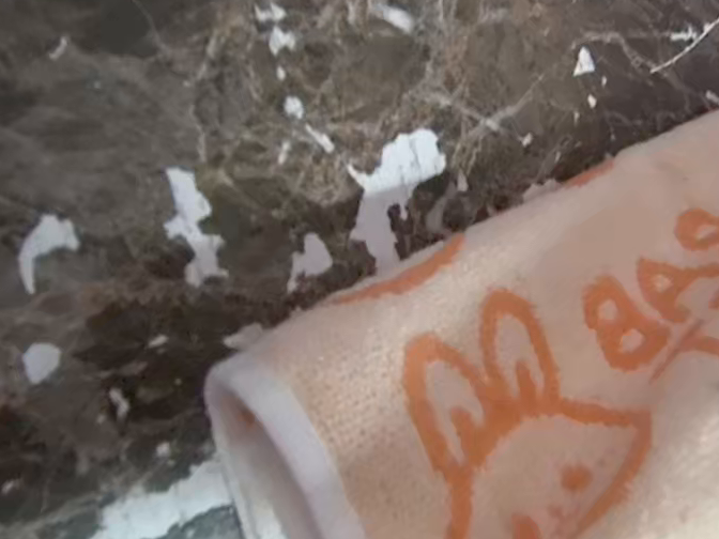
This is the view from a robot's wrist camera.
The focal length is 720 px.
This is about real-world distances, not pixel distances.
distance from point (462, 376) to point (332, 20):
74 millimetres
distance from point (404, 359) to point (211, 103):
59 millimetres
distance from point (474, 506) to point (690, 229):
80 millimetres
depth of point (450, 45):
165 millimetres
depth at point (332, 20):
154 millimetres
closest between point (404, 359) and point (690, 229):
Point (404, 359)
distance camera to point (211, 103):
145 millimetres
